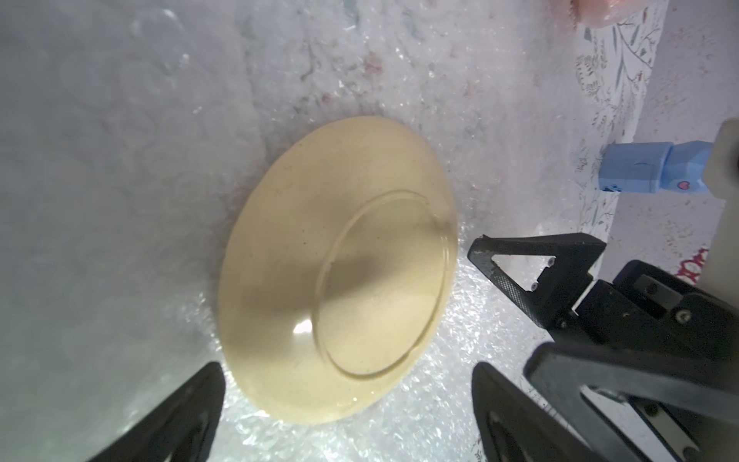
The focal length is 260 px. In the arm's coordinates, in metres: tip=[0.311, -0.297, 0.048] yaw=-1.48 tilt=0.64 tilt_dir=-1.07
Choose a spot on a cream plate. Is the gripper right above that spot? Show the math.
Cream plate: at (337, 273)
Spot straight below the gripper: (325, 341)
Offset right in the picture ≈ 0.007 m
Offset up in the picture ≈ 0.028 m
Picture right, in the arm's axes = (cos(yaw), sin(yaw)) = (cos(-1.48), sin(-1.48)) = (0.091, -0.996)
Picture up, in the arm's axes = (-sin(yaw), cos(yaw)) = (0.996, 0.091)
Move = offset right × picture right + offset up × picture up = 0.007 × (0.091, -0.996) + 0.028 × (0.996, 0.091) = (0.029, -0.004) m
Target = tip + move = (0.311, -0.297) + (0.029, -0.004) = (0.340, -0.301) m
Distance to move = √(0.029² + (-0.004)²) = 0.029 m
Lined up (within 0.02 m)? 0.029 ≥ 0.02, so no
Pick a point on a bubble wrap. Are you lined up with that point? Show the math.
Bubble wrap: at (160, 97)
Spot straight below the gripper: (325, 341)
Offset right in the picture ≈ -0.047 m
Offset up in the picture ≈ 0.090 m
Picture right, in the arm's axes = (cos(yaw), sin(yaw)) = (cos(-1.48), sin(-1.48)) = (0.091, -0.996)
Picture up, in the arm's axes = (-sin(yaw), cos(yaw)) = (0.996, 0.091)
Move = offset right × picture right + offset up × picture up = -0.047 × (0.091, -0.996) + 0.090 × (0.996, 0.091) = (0.085, 0.055) m
Target = tip + move = (0.311, -0.297) + (0.085, 0.055) = (0.396, -0.242) m
Distance to move = √(0.085² + 0.055²) = 0.101 m
Lined up (within 0.02 m)? 0.101 ≥ 0.02, so no
